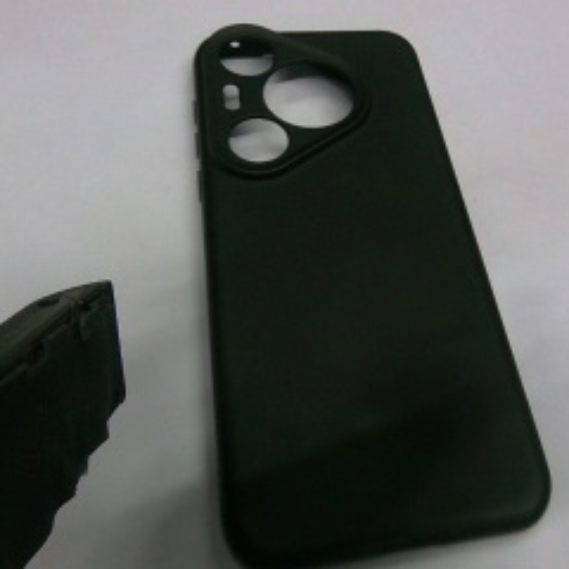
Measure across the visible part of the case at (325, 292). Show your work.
Real size ≈ 7.5 cm
Edges: (209, 300), (486, 282)
Size in the image = sqrt((486 - 209)^2 + (300 - 282)^2) = 278 px
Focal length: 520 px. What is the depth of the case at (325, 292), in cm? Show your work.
Distance = focal length * real size / size in the image = 520 * 7.5 / 278 = 14.0 cm
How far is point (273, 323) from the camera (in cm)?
13.0
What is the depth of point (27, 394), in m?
0.065
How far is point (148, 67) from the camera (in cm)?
17.7
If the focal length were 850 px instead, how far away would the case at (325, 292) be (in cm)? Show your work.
Distance = focal length * real size / size in the image = 850 * 7.5 / 278 = 22.9 cm
